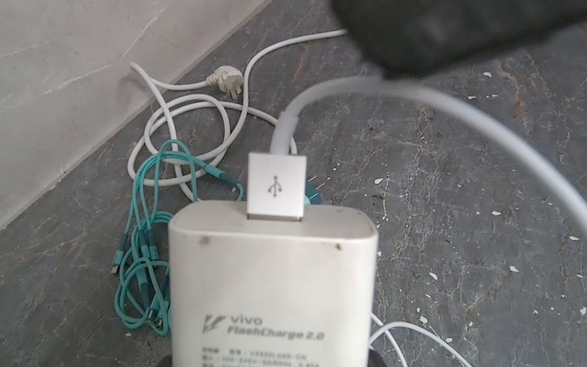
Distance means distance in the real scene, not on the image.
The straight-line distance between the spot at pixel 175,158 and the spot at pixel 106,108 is 17cm.
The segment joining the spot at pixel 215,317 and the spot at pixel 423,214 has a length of 29cm.
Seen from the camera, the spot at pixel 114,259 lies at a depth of 33cm.
